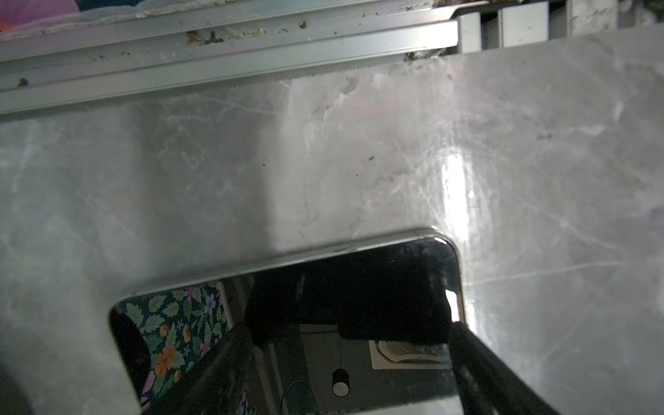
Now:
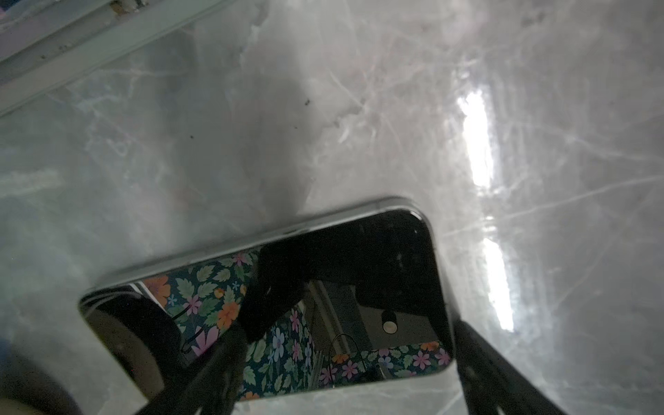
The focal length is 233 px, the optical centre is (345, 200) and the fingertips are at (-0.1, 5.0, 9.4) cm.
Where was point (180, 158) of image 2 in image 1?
[247, 181]
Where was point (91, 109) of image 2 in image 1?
[176, 124]
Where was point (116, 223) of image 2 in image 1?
[164, 228]
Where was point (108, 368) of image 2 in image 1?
[94, 380]
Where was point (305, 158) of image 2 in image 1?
[360, 201]
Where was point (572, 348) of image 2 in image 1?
[555, 398]
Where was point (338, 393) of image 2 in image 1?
out of view
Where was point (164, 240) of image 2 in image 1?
[207, 252]
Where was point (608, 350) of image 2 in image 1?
[582, 404]
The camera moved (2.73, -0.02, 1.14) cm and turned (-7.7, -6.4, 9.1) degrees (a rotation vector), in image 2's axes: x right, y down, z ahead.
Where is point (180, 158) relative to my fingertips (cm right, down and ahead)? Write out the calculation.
Same point in image 1: (247, 181)
Lens distortion: small
Corrected for the turn = (247, 181) rotated by (7.7, 6.4, -9.1) degrees = (271, 164)
Shift in x = 271 - 180 = 91 px
Pixels from centre = 271 - 345 = -74 px
Depth = (focal length * move right - pixels from centre * move ahead) / shift = (233 * 2.73 - (-74) * 1.14) / 91 = (636.09 - (-84.36)) / 91 = 720.45 / 91 = 7.9 cm
Right of the camera ≈ -5.7 cm
Down from the camera ≈ -1.3 cm
Offset = (right, down, depth) - fingertips = (-5.7, -1.3, 7.9) - (-0.1, 5.0, 9.4) = (-5.6, -6.3, -1.5) cm
Would the fingertips close on that exact spot? no
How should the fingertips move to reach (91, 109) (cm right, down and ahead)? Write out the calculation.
Same point in image 1: (176, 124)
Lens distortion: small
Corrected for the turn = (176, 124) rotated by (7.7, 6.4, -9.1) degrees = (195, 120)
Shift in x = 195 - 91 = 104 px
Pixels from centre = 195 - 345 = -150 px
Depth = (focal length * move right - pixels from centre * move ahead) / shift = (233 * 2.73 - (-150) * 1.14) / 104 = (636.09 - (-171)) / 104 = 807.09 / 104 = 7.8 cm
Right of the camera ≈ -8.5 cm
Down from the camera ≈ -2.8 cm
Offset = (right, down, depth) - fingertips = (-8.5, -2.8, 7.8) - (-0.1, 5.0, 9.4) = (-8.4, -7.8, -1.6) cm
Would the fingertips close on that exact spot? no
